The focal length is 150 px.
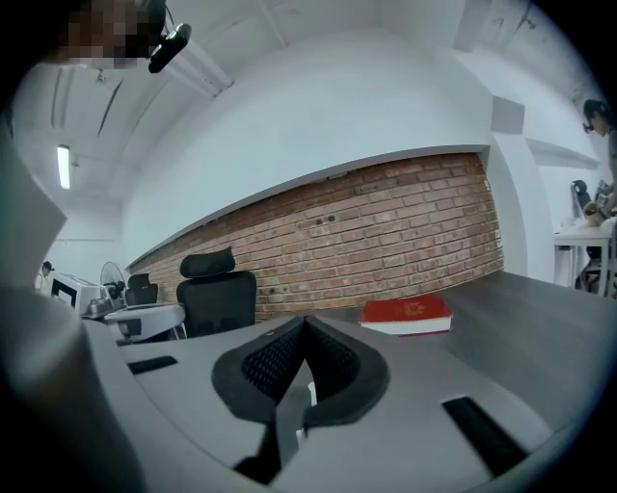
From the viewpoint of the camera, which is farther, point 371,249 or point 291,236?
point 291,236

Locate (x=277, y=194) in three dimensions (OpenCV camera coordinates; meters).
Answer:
(-0.196, -0.333, 0.909)

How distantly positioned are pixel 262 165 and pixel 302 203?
333 mm

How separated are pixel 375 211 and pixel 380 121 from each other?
1.618ft

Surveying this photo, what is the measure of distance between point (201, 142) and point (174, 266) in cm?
133.8

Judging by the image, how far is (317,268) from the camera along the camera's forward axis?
0.839 metres

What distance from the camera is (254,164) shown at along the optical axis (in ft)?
2.627

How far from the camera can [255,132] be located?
80.1cm

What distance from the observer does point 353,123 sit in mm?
628

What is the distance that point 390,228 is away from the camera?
0.719 m

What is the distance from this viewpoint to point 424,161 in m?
0.644

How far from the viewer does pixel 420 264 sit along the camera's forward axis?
2.204 feet

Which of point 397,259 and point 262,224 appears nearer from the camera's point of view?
point 397,259

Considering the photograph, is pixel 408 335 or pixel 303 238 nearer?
pixel 408 335

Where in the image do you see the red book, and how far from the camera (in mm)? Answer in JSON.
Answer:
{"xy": [407, 315], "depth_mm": 375}

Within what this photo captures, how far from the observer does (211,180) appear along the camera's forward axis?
91.2cm

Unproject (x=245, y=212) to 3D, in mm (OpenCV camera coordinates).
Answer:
(-444, -244, 987)

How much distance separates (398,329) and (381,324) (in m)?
0.056
